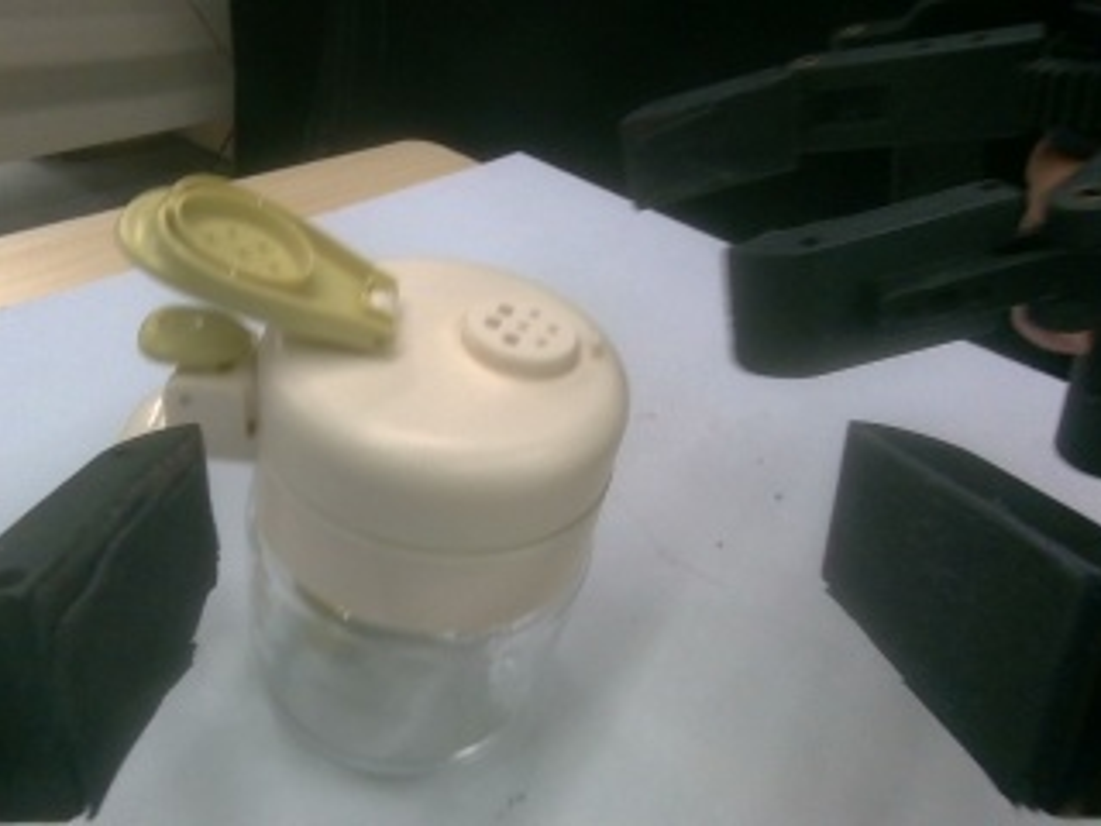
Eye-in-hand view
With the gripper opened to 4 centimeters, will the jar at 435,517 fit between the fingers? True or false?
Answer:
False
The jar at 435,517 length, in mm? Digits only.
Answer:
131
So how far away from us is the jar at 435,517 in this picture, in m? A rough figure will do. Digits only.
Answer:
0.13
